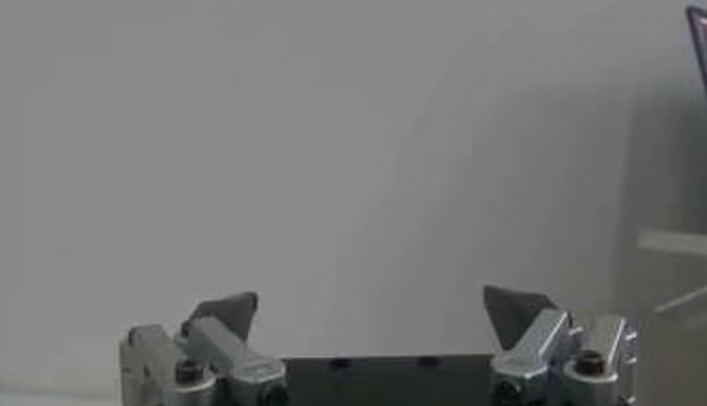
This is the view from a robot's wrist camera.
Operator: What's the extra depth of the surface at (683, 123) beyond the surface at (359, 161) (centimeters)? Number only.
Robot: 9.5
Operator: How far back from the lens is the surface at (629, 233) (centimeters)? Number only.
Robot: 68.7
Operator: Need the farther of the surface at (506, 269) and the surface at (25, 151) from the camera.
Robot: surface at (506, 269)
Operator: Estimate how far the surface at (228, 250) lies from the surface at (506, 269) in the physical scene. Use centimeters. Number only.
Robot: 28.7
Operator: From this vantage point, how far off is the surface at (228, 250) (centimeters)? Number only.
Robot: 58.0
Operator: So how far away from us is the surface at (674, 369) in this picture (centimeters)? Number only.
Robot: 70.2
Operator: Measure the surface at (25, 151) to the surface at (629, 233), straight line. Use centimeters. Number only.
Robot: 62.1
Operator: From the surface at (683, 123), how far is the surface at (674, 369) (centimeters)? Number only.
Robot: 28.1
